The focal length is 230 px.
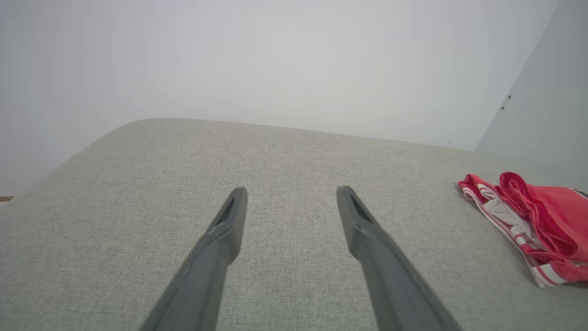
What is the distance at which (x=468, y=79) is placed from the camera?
64.4 centimetres

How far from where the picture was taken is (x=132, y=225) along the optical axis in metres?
0.232

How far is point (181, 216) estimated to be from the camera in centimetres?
24.7

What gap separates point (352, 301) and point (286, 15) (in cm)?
57.7

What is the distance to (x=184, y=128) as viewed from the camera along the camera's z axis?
0.452m

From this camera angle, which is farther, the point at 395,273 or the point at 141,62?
the point at 141,62

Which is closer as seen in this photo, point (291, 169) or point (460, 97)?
point (291, 169)

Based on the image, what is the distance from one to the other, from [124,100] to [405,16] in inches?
30.31

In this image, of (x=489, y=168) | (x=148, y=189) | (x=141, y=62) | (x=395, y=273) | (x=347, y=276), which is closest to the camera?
(x=395, y=273)

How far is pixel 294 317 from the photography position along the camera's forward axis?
18.2cm

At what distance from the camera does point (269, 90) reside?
2.043ft

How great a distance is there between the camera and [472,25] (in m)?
0.568

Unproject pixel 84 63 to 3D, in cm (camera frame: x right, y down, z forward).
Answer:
(-53.1, -23.7, 55.2)

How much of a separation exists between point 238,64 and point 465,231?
1.897 feet

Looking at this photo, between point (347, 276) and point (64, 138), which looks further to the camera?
point (64, 138)

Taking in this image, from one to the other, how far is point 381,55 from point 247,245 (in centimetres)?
58.7

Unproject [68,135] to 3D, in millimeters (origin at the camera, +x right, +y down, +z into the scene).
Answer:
(-671, -62, 647)

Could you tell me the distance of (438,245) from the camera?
249mm

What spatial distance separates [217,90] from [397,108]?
52.5 cm

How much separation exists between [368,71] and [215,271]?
2.140 feet

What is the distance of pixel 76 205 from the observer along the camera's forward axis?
0.824ft

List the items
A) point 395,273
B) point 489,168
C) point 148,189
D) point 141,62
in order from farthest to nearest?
point 141,62 > point 489,168 > point 148,189 > point 395,273

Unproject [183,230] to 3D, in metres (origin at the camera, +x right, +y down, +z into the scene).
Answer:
(-0.114, 0.076, 0.232)
